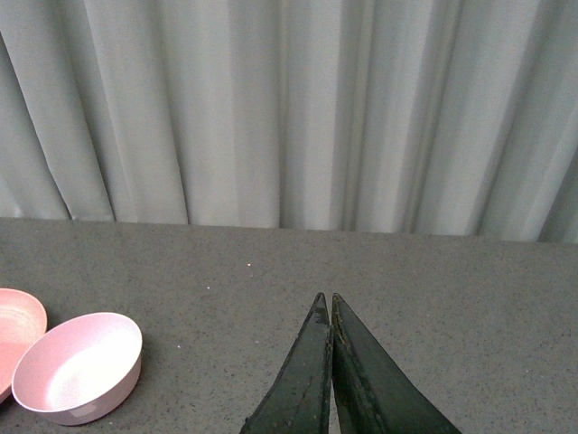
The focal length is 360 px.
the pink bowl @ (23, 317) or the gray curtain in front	The pink bowl
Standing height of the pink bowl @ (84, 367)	5.0 centimetres
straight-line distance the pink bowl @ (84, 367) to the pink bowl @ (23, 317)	13.7 centimetres
